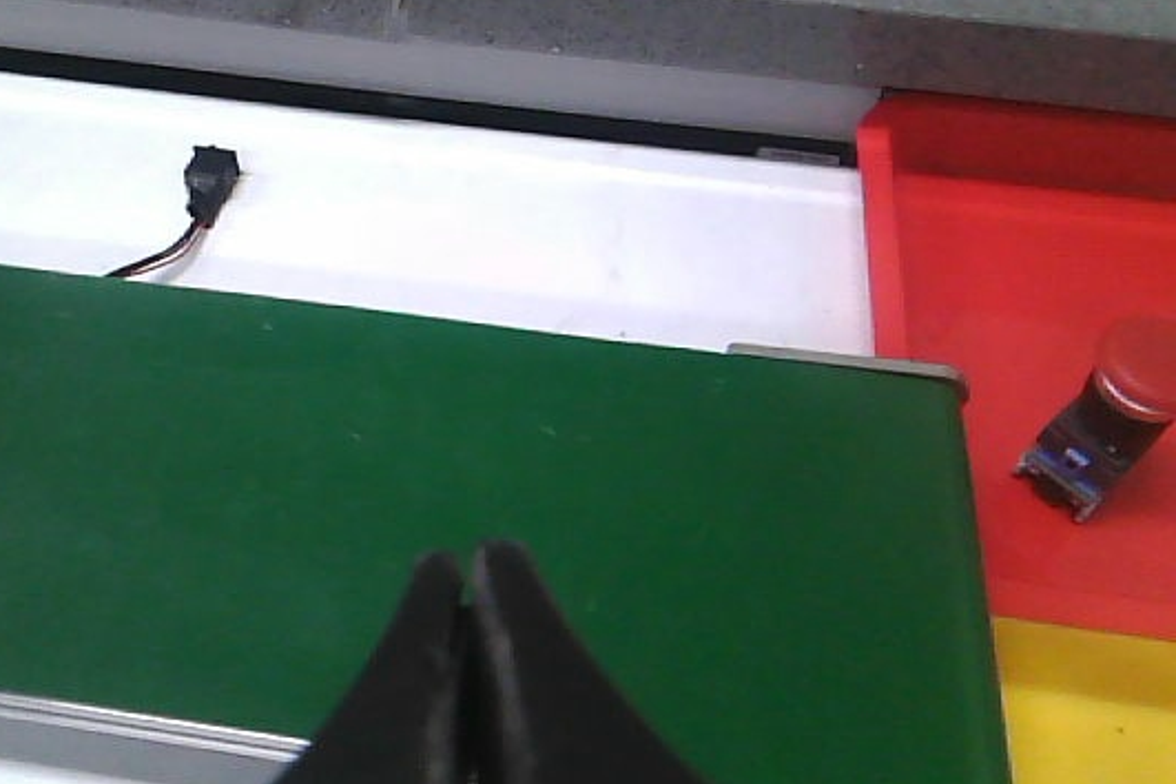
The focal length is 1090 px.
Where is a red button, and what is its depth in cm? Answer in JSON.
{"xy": [1139, 346], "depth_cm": 36.0}
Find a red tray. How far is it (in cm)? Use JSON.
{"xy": [1022, 220], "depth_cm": 50.0}
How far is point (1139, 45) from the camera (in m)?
0.434
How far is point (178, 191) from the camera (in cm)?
51.2
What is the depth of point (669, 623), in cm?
31.5
